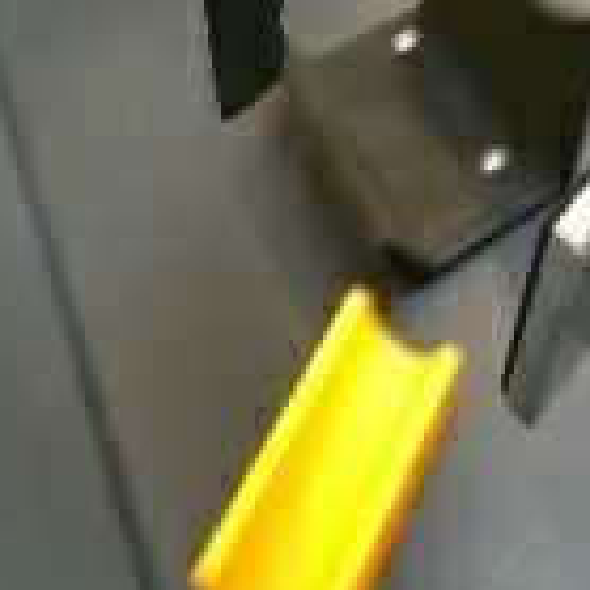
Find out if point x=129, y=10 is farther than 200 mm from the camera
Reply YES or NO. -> YES.
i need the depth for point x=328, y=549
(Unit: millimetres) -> 223 mm.
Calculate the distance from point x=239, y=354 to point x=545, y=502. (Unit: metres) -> 0.13 m.
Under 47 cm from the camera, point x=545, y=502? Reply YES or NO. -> YES.
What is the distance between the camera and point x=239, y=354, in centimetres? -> 28 cm.
